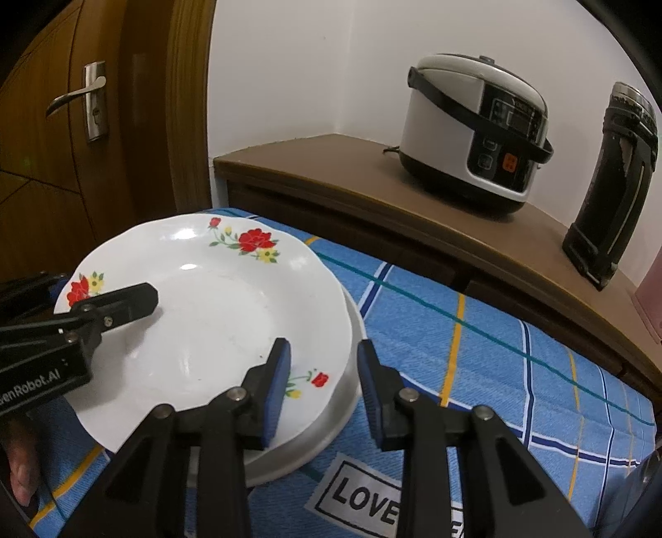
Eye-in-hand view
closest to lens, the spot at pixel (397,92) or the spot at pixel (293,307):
the spot at pixel (293,307)
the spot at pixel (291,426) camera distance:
9 centimeters
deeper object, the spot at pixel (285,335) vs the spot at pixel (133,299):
the spot at pixel (285,335)
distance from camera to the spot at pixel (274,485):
10 centimeters
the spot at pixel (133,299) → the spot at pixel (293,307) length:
10 centimeters
